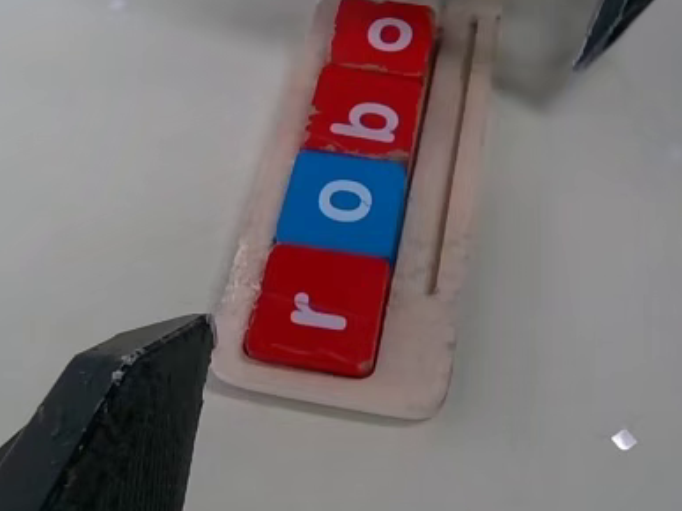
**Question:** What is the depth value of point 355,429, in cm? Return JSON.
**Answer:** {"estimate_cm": 16.4}

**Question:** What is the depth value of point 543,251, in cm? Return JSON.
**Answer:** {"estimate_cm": 18.8}

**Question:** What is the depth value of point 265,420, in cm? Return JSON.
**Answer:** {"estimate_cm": 16.6}

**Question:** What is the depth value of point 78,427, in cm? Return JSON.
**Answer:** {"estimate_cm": 6.6}

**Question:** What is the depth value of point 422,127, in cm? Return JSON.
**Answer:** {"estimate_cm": 20.7}

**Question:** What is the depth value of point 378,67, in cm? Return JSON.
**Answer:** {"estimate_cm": 21.0}

